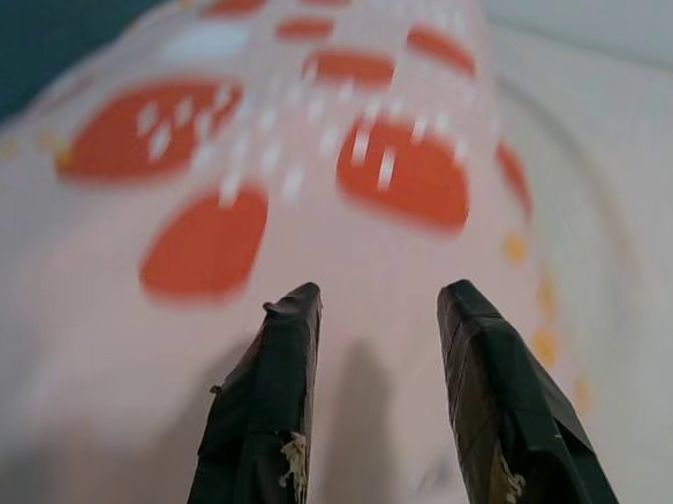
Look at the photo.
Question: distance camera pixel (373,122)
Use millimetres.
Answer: about 221 millimetres

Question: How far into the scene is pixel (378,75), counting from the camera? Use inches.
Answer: about 10.1 inches

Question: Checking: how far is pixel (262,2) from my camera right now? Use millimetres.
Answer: about 331 millimetres

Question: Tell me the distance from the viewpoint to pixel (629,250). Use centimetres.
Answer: about 40.8 centimetres

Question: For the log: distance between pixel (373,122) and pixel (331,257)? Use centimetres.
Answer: about 8.6 centimetres

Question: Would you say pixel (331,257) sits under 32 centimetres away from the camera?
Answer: yes

